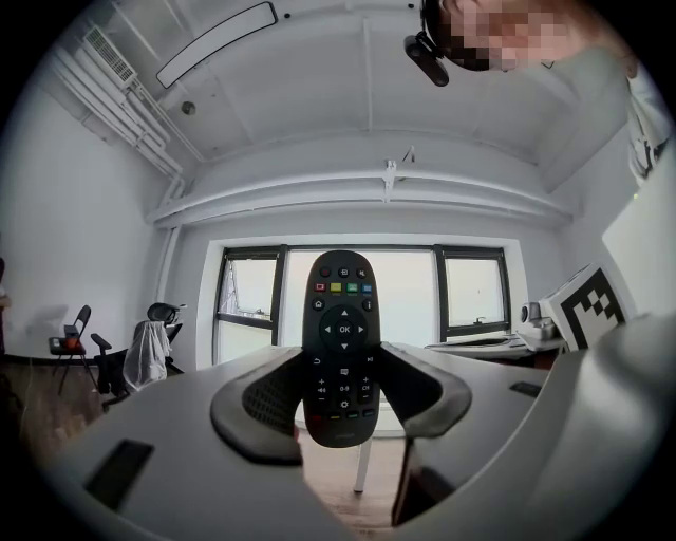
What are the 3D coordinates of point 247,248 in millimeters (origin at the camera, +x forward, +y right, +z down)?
(1830, -1146, -251)

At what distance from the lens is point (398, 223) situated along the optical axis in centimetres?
134.0

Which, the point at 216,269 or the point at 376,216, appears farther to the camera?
the point at 216,269

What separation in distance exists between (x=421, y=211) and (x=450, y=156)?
2.686 ft

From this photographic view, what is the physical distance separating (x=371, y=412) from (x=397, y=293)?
1551mm

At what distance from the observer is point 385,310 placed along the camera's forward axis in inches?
59.58

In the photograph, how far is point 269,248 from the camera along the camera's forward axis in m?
1.782

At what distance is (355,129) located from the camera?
5.107 ft

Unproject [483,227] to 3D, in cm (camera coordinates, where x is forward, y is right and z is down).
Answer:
(121.7, 140.9, -40.3)

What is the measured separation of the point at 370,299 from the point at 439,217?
1588 millimetres

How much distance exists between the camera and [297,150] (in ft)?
5.179

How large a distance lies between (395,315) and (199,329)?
215.7 centimetres

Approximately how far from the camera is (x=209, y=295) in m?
1.595

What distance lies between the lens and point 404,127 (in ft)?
4.717

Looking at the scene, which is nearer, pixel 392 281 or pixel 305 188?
pixel 305 188

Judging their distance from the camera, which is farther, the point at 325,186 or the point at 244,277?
the point at 244,277

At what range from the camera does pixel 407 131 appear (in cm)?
145.9

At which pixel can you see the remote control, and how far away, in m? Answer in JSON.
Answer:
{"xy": [341, 339], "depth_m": 0.104}
